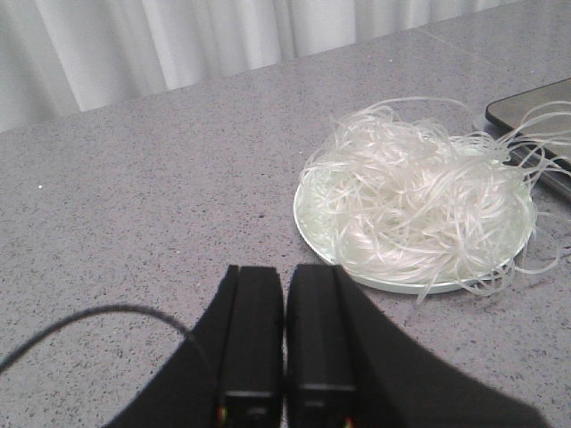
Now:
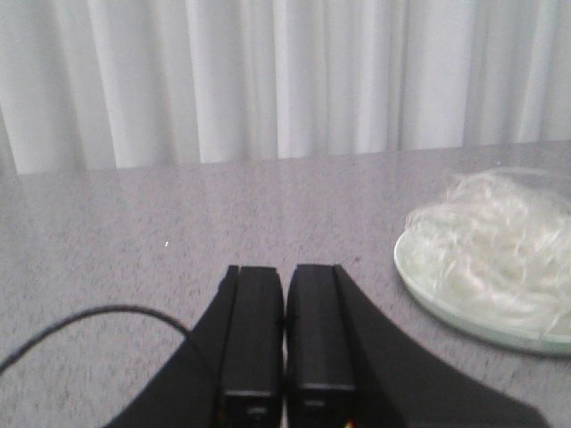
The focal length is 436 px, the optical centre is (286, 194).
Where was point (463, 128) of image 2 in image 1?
[355, 23]
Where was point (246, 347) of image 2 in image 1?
on the gripper
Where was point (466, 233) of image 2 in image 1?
[355, 188]
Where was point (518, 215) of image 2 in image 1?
[401, 162]
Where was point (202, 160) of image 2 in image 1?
[81, 108]
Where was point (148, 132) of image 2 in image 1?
[6, 86]
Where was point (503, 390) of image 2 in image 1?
hidden
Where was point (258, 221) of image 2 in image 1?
[155, 185]
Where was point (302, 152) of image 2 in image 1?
[191, 77]
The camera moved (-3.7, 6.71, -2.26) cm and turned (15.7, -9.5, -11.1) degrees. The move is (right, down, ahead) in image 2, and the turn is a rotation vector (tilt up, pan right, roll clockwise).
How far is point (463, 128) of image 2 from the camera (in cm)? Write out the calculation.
Match in image 1: (355, 23)
Lens distortion: small
Without the rotation = (355, 23) rotated by (-15.7, 9.5, 11.1) degrees = (445, 168)
Disparity in y = 168 - 128 = 40 px
Pixels from centre = 168 - 194 = -26 px
Depth = (focal length * move down - pixels from centre * move ahead) / disparity = (436 * 6.71 - (-26) * (-2.26)) / 40 = (2925.56 - 58.76) / 40 = 2866.8 / 40 = 71.7 cm
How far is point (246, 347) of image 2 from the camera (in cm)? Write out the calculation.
Match in image 1: it moves with the camera, so can't triangulate
Depth ~ 8.3 cm
